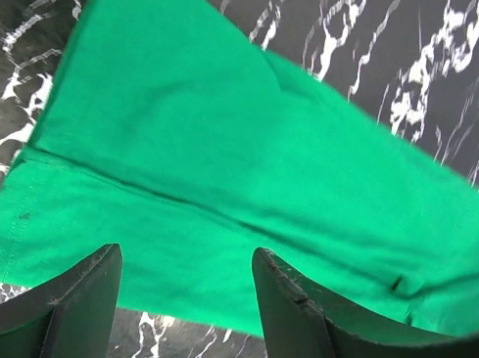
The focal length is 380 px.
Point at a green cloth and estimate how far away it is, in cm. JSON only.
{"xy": [184, 147], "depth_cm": 26.5}
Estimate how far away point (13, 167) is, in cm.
22.5
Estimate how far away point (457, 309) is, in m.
0.439
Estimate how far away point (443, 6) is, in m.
0.312
